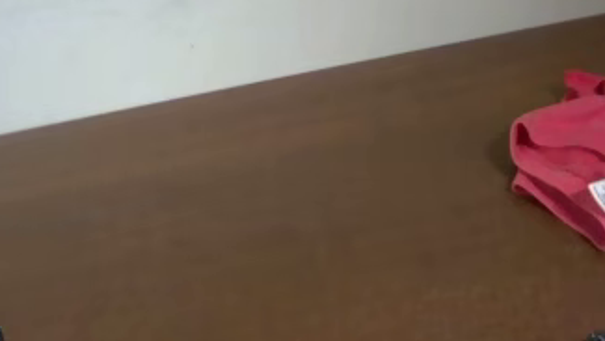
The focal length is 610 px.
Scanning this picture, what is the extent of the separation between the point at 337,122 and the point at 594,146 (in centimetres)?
20.7

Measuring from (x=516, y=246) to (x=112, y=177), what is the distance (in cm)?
32.9

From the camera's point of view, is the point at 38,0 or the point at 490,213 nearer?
the point at 490,213

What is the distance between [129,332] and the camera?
354 millimetres

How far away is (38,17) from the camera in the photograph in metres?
0.578

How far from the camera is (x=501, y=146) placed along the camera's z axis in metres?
0.442

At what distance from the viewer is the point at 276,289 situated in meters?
0.361

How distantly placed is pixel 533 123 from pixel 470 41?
0.217m

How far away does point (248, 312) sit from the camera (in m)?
0.351

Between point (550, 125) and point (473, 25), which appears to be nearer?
point (550, 125)

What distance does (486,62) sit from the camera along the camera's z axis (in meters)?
0.564

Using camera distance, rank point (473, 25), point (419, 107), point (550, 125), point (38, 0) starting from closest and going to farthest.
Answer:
point (550, 125)
point (419, 107)
point (38, 0)
point (473, 25)

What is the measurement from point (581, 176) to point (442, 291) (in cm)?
11.9

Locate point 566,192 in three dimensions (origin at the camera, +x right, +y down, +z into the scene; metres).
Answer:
(0.156, 0.013, 0.359)

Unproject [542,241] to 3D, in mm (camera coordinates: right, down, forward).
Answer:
(139, 40, 354)

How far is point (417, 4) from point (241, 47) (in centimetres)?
18.2

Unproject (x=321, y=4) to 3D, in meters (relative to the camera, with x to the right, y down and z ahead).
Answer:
(0.018, -0.164, 0.591)

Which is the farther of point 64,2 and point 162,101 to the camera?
point 162,101

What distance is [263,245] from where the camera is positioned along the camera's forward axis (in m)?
0.399

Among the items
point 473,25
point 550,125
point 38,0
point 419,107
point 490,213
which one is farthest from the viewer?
point 473,25

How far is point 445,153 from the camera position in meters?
0.449

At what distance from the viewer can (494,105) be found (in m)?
0.494

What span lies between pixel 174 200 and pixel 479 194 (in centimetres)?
22.5
